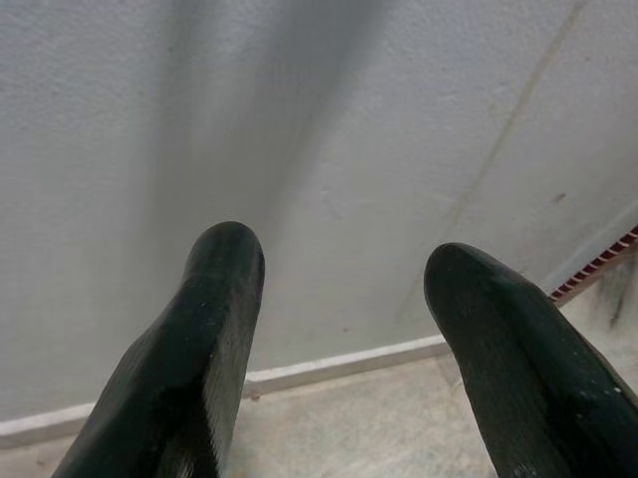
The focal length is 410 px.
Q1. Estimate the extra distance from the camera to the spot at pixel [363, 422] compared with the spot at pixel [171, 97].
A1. Approximately 500 mm.

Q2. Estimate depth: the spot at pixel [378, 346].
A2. Roughly 721 mm.

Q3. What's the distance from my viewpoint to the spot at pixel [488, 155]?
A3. I'd say 358 mm.

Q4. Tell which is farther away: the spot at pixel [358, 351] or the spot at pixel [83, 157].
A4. The spot at pixel [358, 351] is the more distant one.

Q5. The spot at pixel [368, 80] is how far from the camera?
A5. It's about 263 mm away.

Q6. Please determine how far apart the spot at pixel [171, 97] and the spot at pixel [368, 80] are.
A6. Roughly 123 mm in a straight line.

